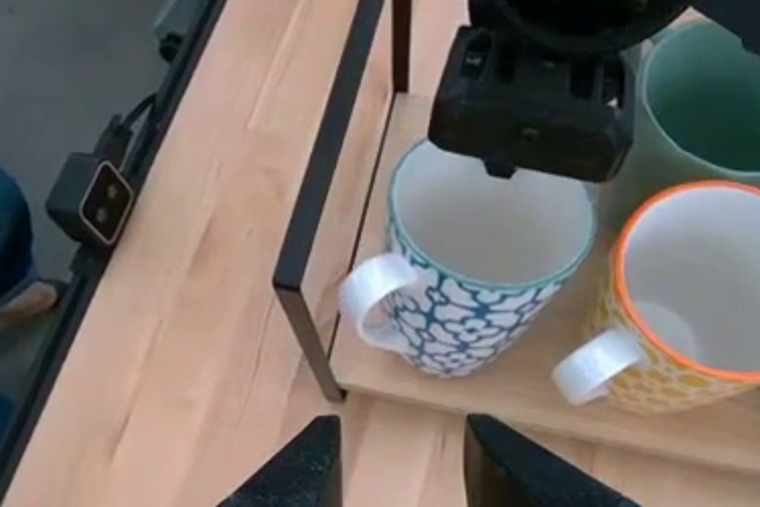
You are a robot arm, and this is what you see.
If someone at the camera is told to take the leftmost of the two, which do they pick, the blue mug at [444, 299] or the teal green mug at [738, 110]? The blue mug
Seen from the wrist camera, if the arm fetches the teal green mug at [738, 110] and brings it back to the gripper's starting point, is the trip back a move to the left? Yes
